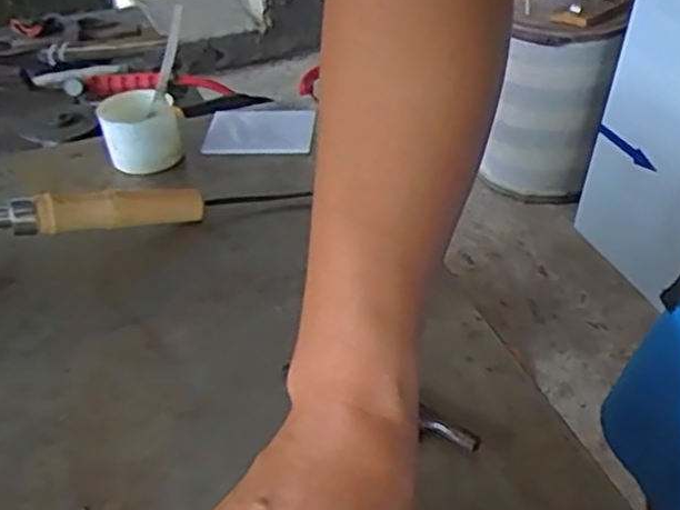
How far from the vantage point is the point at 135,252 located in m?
0.620

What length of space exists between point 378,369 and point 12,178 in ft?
1.674

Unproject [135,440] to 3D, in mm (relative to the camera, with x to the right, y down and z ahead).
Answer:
(-120, 112, 478)

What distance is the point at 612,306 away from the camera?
1.662 m

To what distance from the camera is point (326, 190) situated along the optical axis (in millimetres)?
343

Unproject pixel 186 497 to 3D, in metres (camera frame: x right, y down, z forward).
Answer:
(-0.084, 0.136, 0.440)

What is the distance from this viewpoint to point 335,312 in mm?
329

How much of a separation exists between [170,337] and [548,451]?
26.8 centimetres

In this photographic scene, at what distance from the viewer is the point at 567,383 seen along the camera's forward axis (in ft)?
4.837

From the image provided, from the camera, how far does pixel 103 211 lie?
61.1 cm

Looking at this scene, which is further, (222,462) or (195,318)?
(195,318)

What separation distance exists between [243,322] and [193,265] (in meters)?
0.084

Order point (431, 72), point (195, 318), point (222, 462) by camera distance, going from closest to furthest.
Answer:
point (431, 72), point (222, 462), point (195, 318)

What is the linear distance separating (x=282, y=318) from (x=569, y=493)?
0.234 metres

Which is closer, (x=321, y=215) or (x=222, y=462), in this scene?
(x=321, y=215)

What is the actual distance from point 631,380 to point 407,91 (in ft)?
1.521

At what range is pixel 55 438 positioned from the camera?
0.483m

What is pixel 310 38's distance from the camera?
9.476 feet

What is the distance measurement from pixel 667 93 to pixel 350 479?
4.796 feet

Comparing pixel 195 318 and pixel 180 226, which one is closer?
pixel 195 318

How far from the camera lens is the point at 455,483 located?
44.2cm

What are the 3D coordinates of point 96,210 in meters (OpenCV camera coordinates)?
(-0.179, -0.033, 0.608)

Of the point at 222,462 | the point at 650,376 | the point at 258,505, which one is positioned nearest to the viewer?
the point at 258,505
